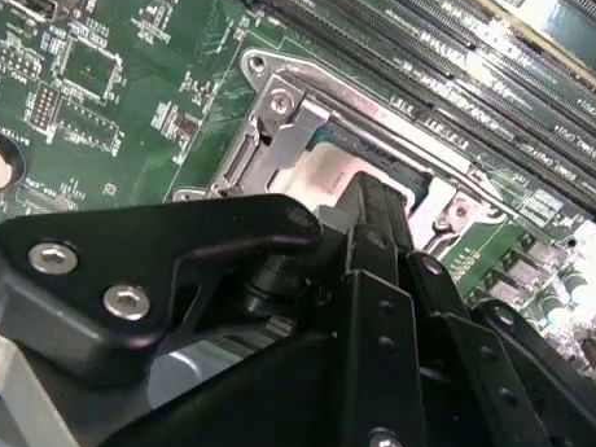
Q: What's the distance from my viewpoint to pixel column 477, row 167? Give it in cm. Number only.
A: 16.9
Q: I'm checking: pixel column 170, row 411 further than 10 cm from the camera? Reply YES or NO.
A: NO.
Q: What depth would a depth sensor at the camera report for pixel column 319, row 20? Give it in cm. Number only.
A: 15.2
Q: Distance of pixel column 17, row 416 from the lens? Give it in cm. Number only.
A: 7.6
Q: Is it the case that pixel column 259, row 369 lies farther from the camera than pixel column 179, row 205? Reply YES or NO.
A: NO.
